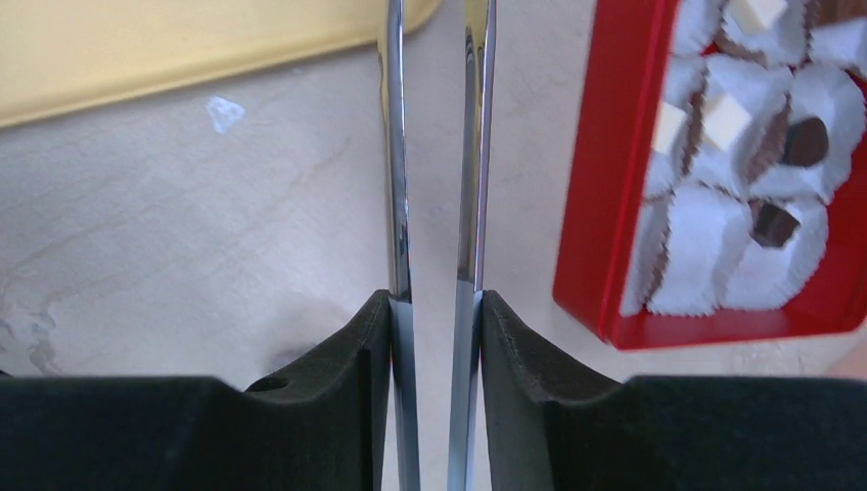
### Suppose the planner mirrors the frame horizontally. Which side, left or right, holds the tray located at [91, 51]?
Right.

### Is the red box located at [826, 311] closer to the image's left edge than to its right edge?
No.

